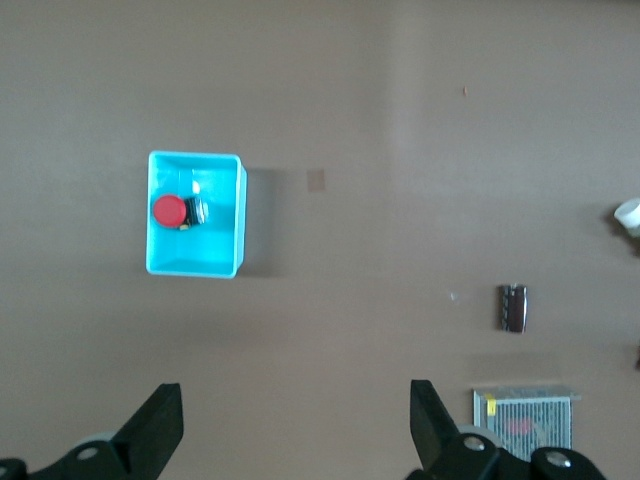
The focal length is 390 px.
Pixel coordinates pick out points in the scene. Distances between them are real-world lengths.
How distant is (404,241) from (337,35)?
11.35 inches

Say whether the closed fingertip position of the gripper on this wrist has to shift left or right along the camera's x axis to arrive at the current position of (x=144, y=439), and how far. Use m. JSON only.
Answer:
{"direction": "left", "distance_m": 0.045}

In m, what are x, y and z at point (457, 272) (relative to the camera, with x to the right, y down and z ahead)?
(0.184, 0.039, 0.530)

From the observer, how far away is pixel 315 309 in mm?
535

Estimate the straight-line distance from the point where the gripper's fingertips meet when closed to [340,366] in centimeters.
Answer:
39.2

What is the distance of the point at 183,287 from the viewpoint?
1.753 ft

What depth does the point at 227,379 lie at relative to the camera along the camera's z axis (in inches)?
21.33

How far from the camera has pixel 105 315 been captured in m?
0.537

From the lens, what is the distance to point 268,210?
527 millimetres

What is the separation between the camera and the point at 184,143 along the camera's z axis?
522 millimetres

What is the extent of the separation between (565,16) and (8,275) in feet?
2.729

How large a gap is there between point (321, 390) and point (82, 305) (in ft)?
1.162

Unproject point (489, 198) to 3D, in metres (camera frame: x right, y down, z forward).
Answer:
(0.225, -0.062, 0.523)

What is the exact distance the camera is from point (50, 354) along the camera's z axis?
0.541 metres

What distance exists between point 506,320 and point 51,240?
63.0 centimetres

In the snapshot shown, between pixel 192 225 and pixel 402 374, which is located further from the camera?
pixel 402 374

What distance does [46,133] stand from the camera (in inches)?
20.53

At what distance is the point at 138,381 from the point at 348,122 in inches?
18.22

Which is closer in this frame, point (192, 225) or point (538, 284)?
point (192, 225)

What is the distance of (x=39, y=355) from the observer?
0.541 m

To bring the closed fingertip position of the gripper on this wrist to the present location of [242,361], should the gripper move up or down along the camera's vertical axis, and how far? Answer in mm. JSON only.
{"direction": "down", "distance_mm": 101}

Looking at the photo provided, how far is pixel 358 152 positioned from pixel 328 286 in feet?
0.610

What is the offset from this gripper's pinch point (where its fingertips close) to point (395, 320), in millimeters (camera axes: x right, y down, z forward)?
(110, 43, 371)

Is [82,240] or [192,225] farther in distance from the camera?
[82,240]

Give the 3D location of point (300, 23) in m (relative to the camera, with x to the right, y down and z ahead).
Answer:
(-0.030, -0.292, 0.510)
